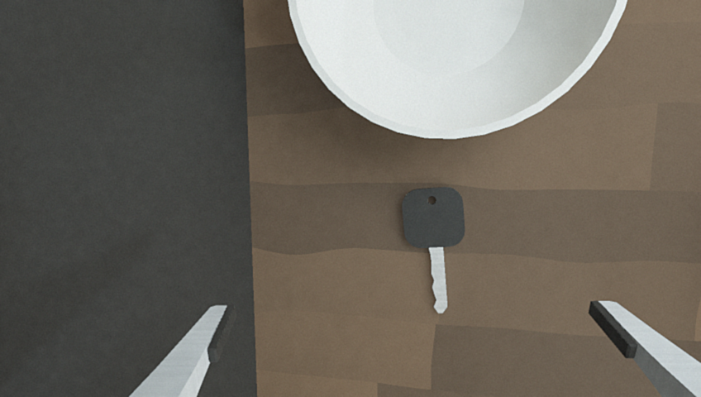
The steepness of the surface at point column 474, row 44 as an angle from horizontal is 2°.
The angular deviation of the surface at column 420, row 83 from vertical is 54°.
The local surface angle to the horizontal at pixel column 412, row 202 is 0°.
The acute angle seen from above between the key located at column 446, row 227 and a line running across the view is 84°.
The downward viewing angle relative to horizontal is 77°.
